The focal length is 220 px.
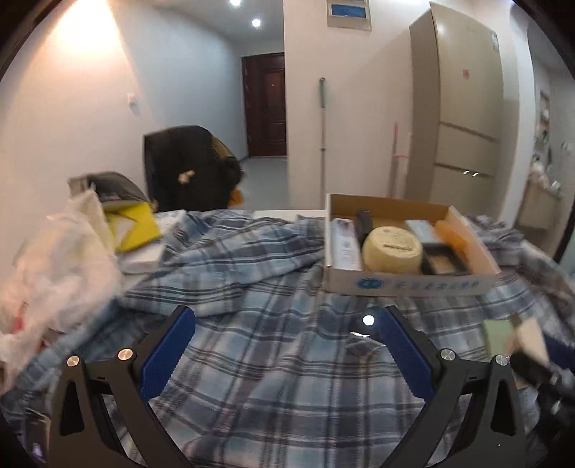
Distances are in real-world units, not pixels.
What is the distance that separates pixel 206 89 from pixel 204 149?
1942 millimetres

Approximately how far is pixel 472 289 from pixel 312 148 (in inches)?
60.03

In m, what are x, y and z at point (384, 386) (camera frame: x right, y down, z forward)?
(0.081, 0.119, 0.142)

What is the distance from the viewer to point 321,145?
59.19 inches

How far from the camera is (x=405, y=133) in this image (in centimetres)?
131.9

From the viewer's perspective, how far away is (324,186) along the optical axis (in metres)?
1.668

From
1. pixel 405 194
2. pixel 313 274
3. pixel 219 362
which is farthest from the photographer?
pixel 405 194

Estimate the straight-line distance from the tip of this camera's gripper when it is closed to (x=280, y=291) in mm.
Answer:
118

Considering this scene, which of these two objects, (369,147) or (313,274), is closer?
(313,274)

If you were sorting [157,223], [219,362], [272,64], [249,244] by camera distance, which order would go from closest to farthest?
[219,362], [249,244], [157,223], [272,64]

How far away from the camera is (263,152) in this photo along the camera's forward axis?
4.091m

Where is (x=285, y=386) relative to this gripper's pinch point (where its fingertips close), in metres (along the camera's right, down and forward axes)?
(-0.001, 0.079, 0.018)

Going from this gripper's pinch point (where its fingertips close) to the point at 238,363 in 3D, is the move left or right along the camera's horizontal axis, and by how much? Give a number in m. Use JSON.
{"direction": "left", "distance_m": 0.043}

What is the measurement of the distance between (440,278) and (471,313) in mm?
73

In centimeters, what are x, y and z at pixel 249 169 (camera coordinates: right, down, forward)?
(-60.5, -118.5, 340.9)

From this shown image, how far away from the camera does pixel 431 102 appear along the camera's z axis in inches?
35.36

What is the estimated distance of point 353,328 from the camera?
19.7 centimetres

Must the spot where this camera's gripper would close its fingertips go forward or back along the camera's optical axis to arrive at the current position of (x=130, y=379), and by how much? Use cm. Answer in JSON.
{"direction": "back", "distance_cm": 8.4}

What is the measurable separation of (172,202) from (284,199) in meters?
1.252

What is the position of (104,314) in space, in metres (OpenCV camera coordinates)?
(-0.174, 0.068, 0.148)

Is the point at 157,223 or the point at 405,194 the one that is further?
the point at 405,194

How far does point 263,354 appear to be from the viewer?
0.583ft

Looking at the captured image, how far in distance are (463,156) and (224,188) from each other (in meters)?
1.507

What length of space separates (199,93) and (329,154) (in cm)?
202.0

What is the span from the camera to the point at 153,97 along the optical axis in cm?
143.6

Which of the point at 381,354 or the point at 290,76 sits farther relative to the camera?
the point at 290,76

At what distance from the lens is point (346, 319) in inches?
8.11
